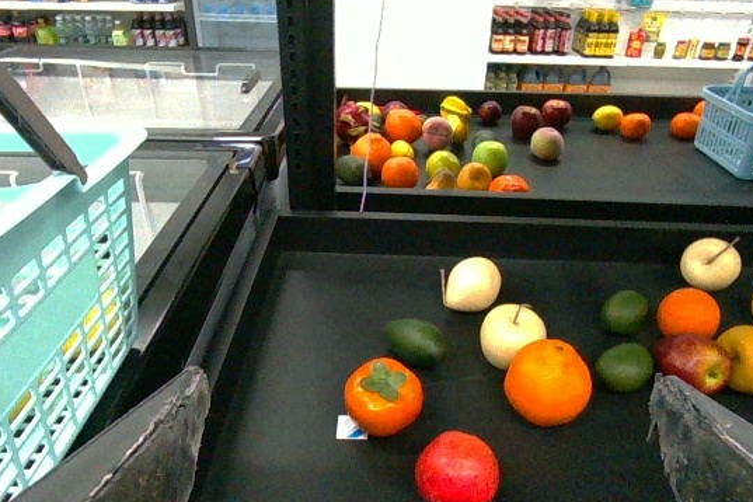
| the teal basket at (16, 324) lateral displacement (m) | 0.213 left |
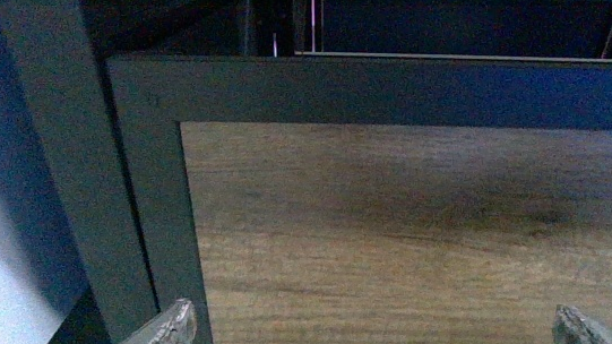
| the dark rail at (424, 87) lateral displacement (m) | 0.028 right |
